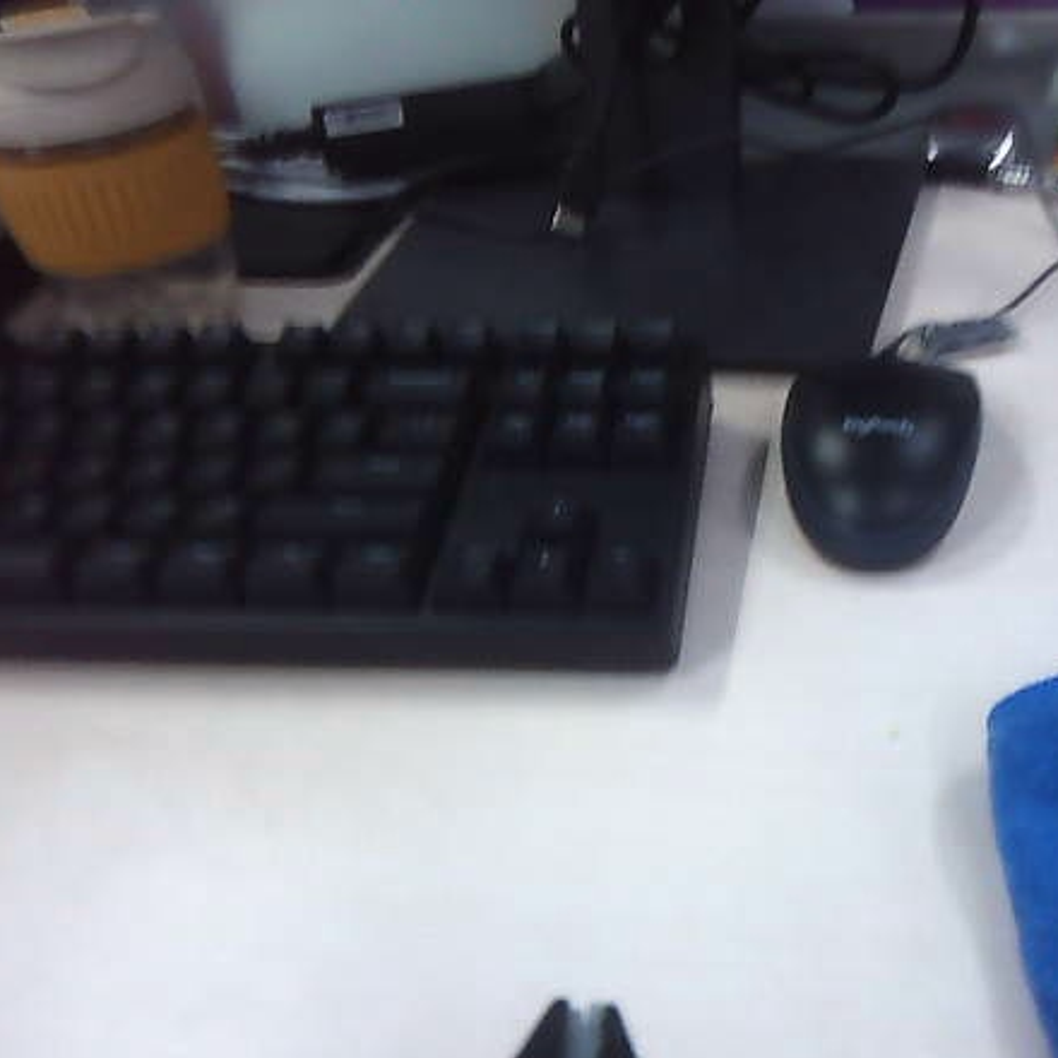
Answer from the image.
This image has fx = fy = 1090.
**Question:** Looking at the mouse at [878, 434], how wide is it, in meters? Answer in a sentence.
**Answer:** Width-wise, the mouse at [878, 434] comes in at 0.057 meters.

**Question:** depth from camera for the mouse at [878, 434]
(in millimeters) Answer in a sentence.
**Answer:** The mouse at [878, 434] has a depth from the camera of 324 millimeters.

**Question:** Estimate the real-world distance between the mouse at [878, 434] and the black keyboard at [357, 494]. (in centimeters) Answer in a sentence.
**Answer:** distance from the mouse at [878, 434] to the black keyboard at [357, 494] is roughly 15.4 centimeters

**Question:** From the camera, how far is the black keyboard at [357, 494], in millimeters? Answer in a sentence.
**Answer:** From the lens, the black keyboard at [357, 494] is about 316 millimeters away.

